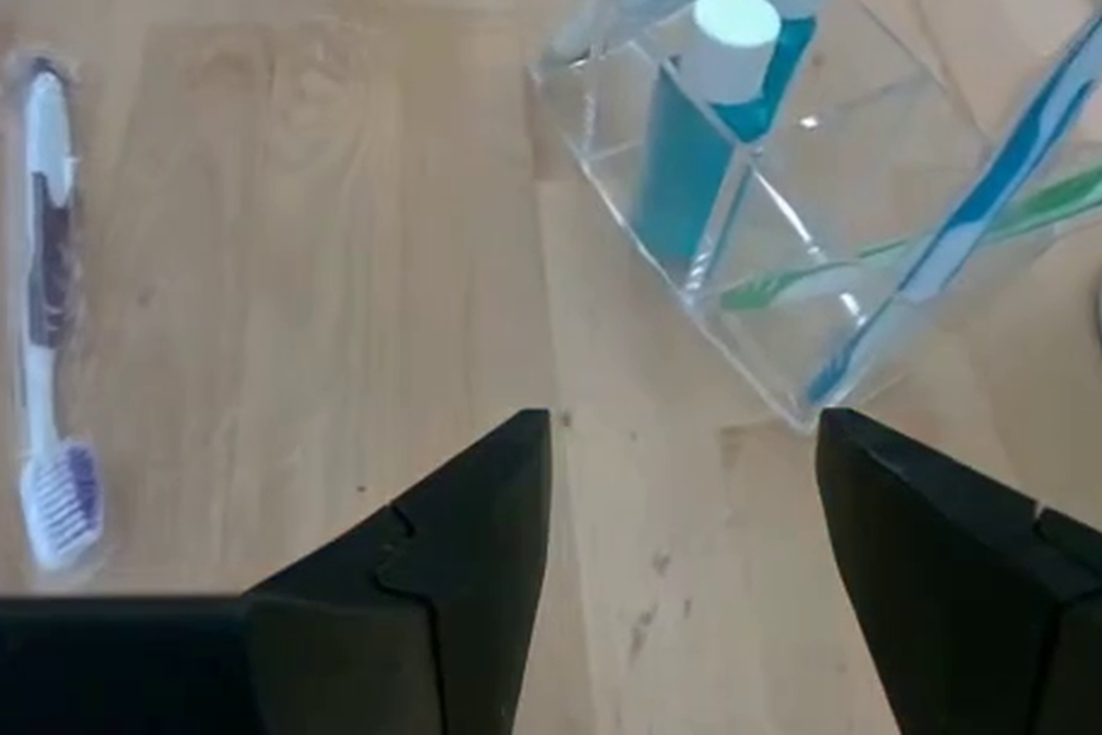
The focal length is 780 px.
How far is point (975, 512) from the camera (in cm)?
7.2
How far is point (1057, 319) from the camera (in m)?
0.276
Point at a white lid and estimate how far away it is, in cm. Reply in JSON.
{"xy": [727, 59], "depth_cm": 19.4}
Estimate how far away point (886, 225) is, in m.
0.289
